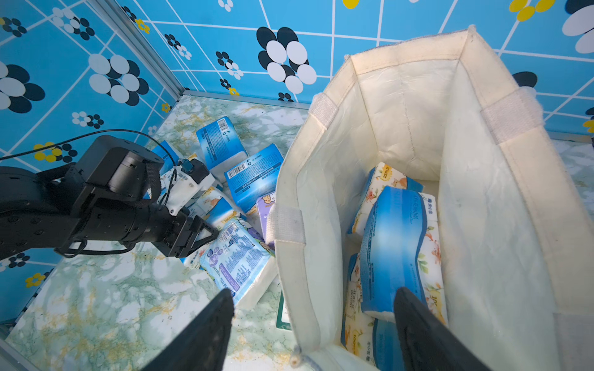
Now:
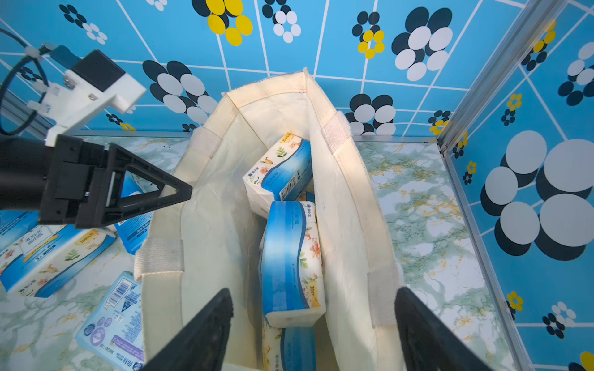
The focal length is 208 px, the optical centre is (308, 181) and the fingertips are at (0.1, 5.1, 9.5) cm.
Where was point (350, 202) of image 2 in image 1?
[519, 211]
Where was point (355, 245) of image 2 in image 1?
[519, 267]
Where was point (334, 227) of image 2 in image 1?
[474, 234]
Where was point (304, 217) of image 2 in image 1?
[424, 213]
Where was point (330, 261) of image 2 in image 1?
[454, 271]
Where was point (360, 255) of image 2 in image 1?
[533, 284]
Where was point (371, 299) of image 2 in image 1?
[566, 351]
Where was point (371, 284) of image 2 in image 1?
[565, 331]
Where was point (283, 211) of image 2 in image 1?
[400, 200]
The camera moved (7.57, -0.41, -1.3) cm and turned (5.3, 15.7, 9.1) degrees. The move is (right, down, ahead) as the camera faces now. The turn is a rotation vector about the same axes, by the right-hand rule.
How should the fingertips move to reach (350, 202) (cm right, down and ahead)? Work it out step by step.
In image 1: (519, 211)
Lens distortion: small
Without the rotation = (519, 211) rotated by (-5.3, -15.7, -9.1) degrees = (431, 199)
Shift in x = 431 - 350 = 81 px
Pixels from centre = 431 - 308 = 123 px
Depth = (focal length * move right - pixels from centre * move ahead) / shift = (208 * 7.57 - 123 * (-1.3)) / 81 = (1574.56 - (-159.9)) / 81 = 1734.46 / 81 = 21.4 cm
Right of the camera ≈ 4.3 cm
Down from the camera ≈ 2.0 cm
From the fingertips = (right, down, depth) - fingertips = (4.3, 2.0, 21.4) - (0.1, 5.1, 9.5) = (4.2, -3.1, 11.9) cm
Between the fingers? no
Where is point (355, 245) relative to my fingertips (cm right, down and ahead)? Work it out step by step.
In image 1: (519, 267)
Lens distortion: small
Without the rotation = (519, 267) rotated by (-5.3, -15.7, -9.1) degrees = (441, 245)
Shift in x = 441 - 355 = 86 px
Pixels from centre = 441 - 308 = 133 px
Depth = (focal length * move right - pixels from centre * move ahead) / shift = (208 * 7.57 - 133 * (-1.3)) / 86 = (1574.56 - (-172.9)) / 86 = 1747.46 / 86 = 20.3 cm
Right of the camera ≈ 4.5 cm
Down from the camera ≈ 5.8 cm
From the fingertips = (right, down, depth) - fingertips = (4.5, 5.8, 20.3) - (0.1, 5.1, 9.5) = (4.4, 0.7, 10.8) cm
Between the fingers? no
